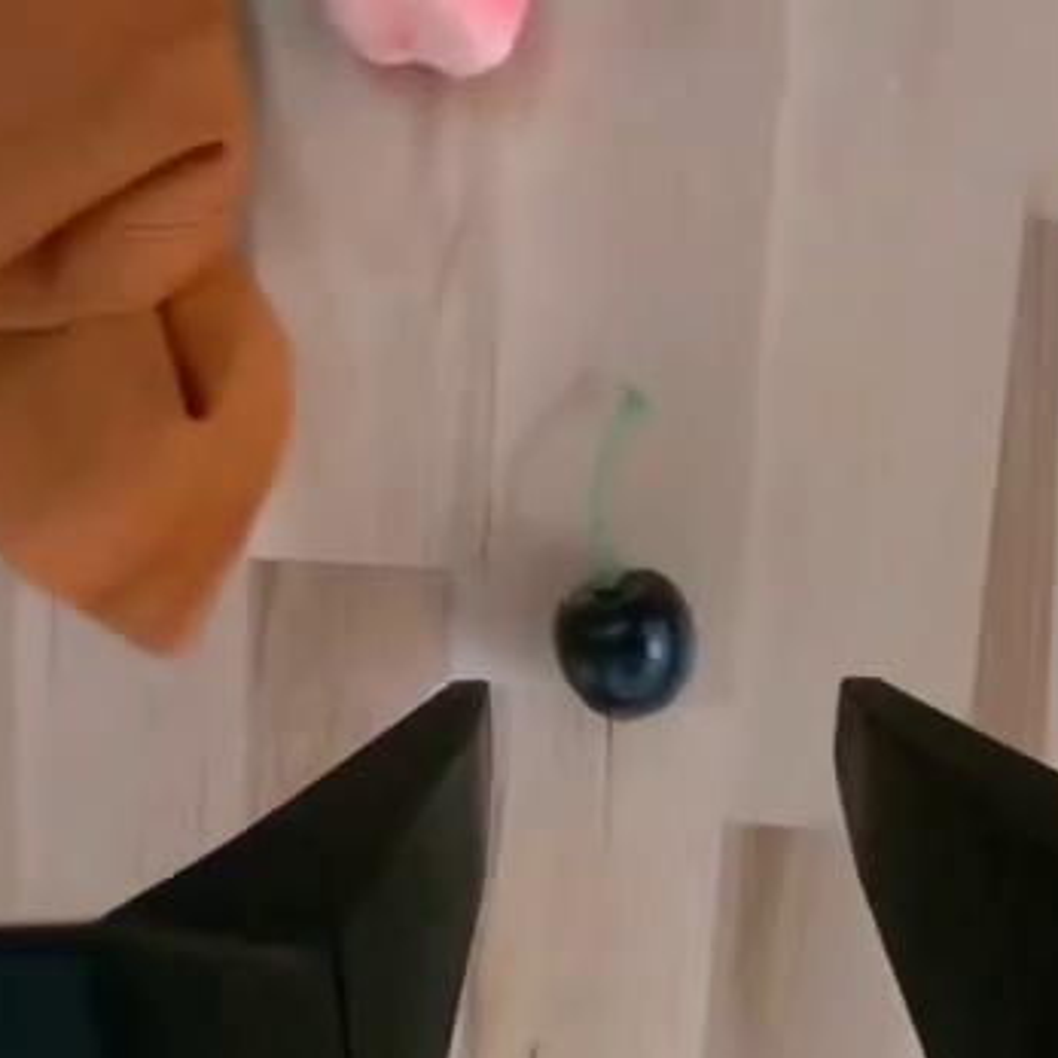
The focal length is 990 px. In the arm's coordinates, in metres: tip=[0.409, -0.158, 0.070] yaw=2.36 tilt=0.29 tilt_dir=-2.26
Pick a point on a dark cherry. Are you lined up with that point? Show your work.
Dark cherry: at (620, 629)
Where the gripper would land: (656, 637)
Gap right in the picture: about -0.006 m
Gap up in the picture: about 0.001 m
Picture right, in the arm's axes = (cos(yaw), sin(yaw)) = (cos(2.36), sin(2.36)) = (-0.710, 0.704)
Picture up, in the arm's axes = (-sin(yaw), cos(yaw)) = (-0.704, -0.710)
Move = gap right * picture right + gap up * picture up = -0.006 * (-0.710, 0.704) + 0.001 * (-0.704, -0.710) = (0.004, -0.005) m
Target = tip + move = (0.409, -0.158) + (0.004, -0.005) = (0.413, -0.163) m
Distance to move = sqrt(0.004^2 + (-0.005)^2) = 0.006 m
Lined up (within 0.02 m)? 0.006 < 0.02, so yes
